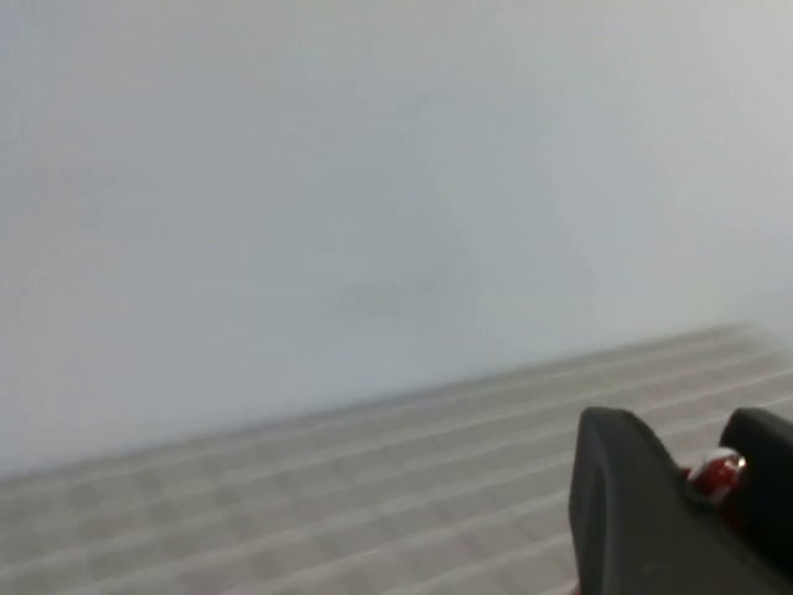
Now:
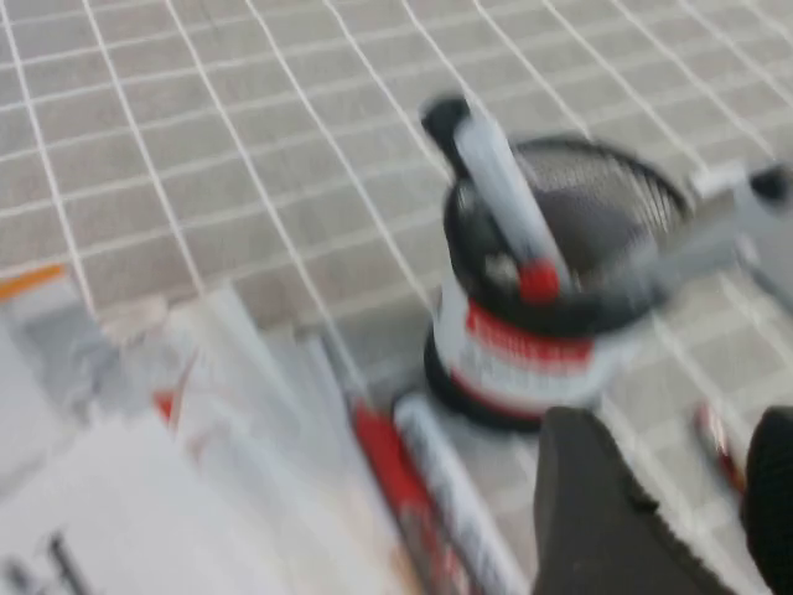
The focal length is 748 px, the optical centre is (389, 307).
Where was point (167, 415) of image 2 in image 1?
out of view
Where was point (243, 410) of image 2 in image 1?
out of view
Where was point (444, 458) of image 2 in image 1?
out of view
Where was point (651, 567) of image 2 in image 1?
on the gripper
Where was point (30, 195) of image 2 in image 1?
out of view
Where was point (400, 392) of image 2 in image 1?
out of view
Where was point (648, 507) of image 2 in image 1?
on the gripper
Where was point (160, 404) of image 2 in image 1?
out of view
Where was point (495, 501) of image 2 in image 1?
out of view
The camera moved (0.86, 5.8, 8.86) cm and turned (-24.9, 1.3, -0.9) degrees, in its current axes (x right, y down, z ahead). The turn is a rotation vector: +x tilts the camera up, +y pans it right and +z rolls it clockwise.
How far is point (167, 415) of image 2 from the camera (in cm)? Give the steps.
In image 1: out of view, so can't triangulate
Depth ≈ 27.3 cm
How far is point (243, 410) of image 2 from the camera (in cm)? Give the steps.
In image 1: out of view, so can't triangulate
Depth ≈ 27.8 cm
